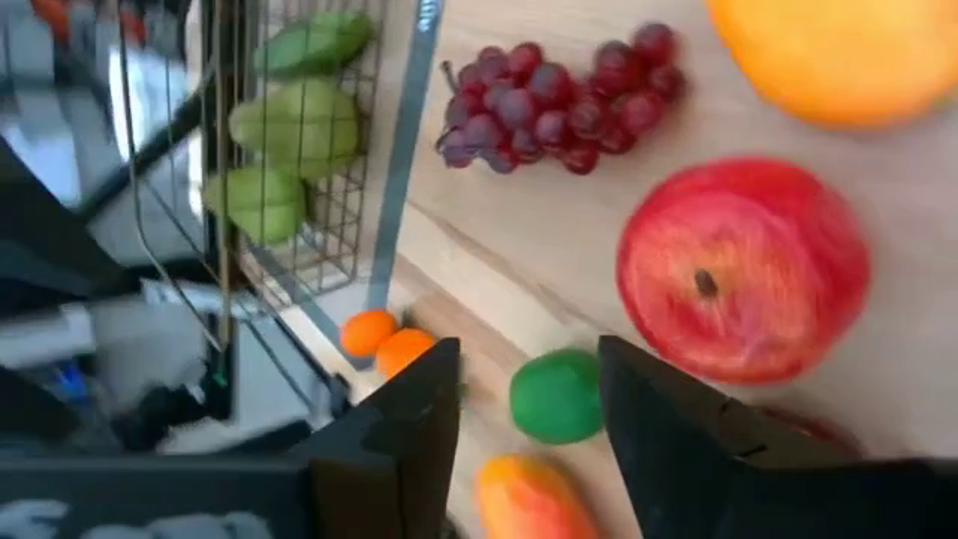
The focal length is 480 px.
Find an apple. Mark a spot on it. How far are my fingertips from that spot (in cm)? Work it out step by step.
Where the fingertips would meet: at (527, 354), depth ≈ 10.9 cm
Apple: at (743, 267), depth ≈ 14.0 cm
Ahead = object depth − fingertip depth = 14.0 − 10.9 = 3.1 cm
Right of the fingertips ≈ 6.6 cm
Down from the fingertips ≈ -2.0 cm
Straight-line distance = √(ahead² + right² + down²) = √(3.1² + 6.6² + (-2.0)²) = 7.6 cm
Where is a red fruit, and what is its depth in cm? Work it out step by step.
Location: (653, 39)
Edge pixels: (632, 44), (675, 44)
Size in the image = 675 − 632 = 43 px
Actual size ≈ 1.8 cm
Distance = focal length × actual size / size in the image = 480 × 1.8 / 43 = 20.1 cm
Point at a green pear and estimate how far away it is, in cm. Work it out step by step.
Location: (297, 125)
Edge pixels: (258, 152), (357, 109)
Size in the image = √((357 − 258)² + (152 − 109)²) = 108 px
Actual size ≈ 7.8 cm
Distance = focal length × actual size / size in the image = 480 × 7.8 / 108 = 34.7 cm
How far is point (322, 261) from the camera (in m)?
0.471
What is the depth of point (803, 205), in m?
0.140
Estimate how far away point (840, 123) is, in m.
0.151
